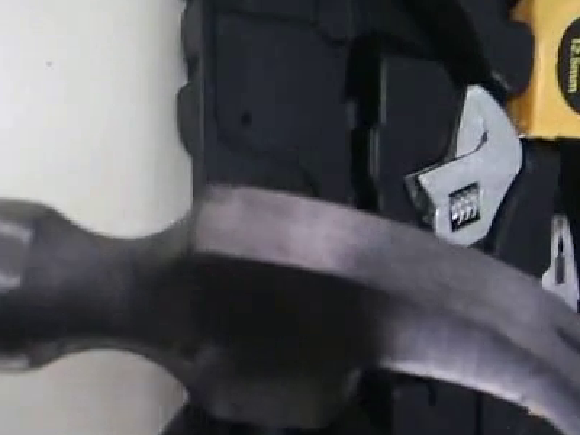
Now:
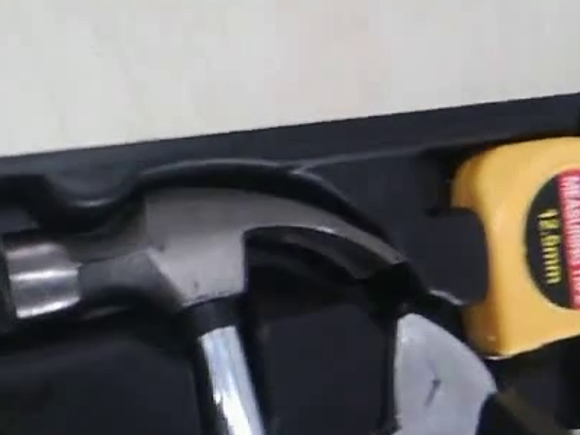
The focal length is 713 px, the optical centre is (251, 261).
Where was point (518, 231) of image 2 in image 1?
[554, 47]
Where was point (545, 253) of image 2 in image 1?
[570, 69]
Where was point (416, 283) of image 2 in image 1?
[484, 63]
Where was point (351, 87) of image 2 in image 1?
out of view
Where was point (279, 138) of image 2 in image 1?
out of view
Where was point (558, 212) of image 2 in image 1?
out of view
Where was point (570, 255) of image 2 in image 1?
out of view
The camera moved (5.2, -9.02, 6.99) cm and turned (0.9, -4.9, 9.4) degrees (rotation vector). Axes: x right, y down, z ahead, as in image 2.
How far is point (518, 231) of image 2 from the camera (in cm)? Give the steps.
Match in image 1: (554, 47)
Lens distortion: small
With the camera's turn undone = (554, 47) rotated by (-0.9, 4.9, -9.4) degrees = (587, -2)
Shift in y = -2 - 231 = -233 px
Pixels from centre = -2 - 261 = -263 px
Depth = (focal length × move down - pixels from centre × move ahead) / shift = (713 × (-9.02) - (-263) × 6.99) / (-233) = (-6431.26 - (-1838.37)) / (-233) = -4592.89 / (-233) = 19.7 cm
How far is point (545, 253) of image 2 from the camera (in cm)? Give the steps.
Match in image 1: (570, 69)
Lens distortion: small
With the camera's turn undone = (570, 69) rotated by (-0.9, 4.9, -9.4) degrees = (607, 17)
Shift in y = 17 - 253 = -236 px
Pixels from centre = 17 - 261 = -244 px
Depth = (focal length × move down - pixels from centre × move ahead) / shift = (713 × (-9.02) - (-244) × 6.99) / (-236) = (-6431.26 - (-1705.56)) / (-236) = -4725.7 / (-236) = 20.0 cm
